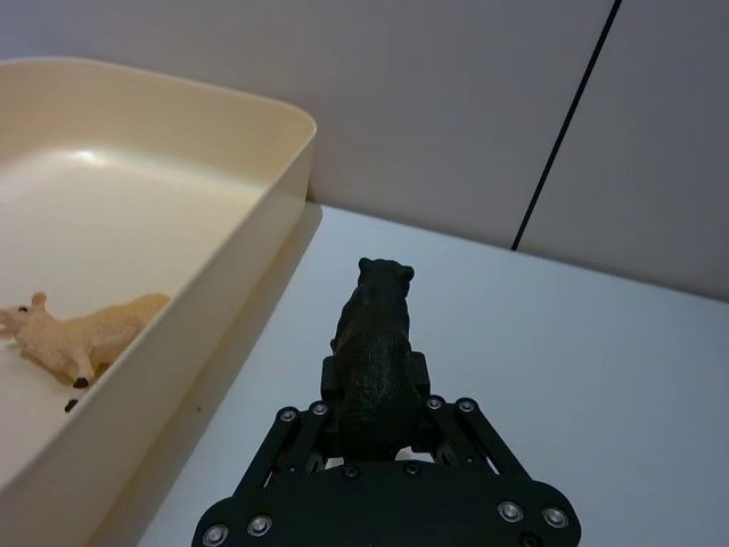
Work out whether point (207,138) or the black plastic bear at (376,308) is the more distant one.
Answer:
point (207,138)
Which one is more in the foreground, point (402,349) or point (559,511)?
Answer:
point (559,511)
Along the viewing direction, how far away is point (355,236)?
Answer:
roughly 370 millimeters
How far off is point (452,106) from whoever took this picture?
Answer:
roughly 345 millimeters
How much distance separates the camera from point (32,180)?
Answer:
roughly 357 millimeters
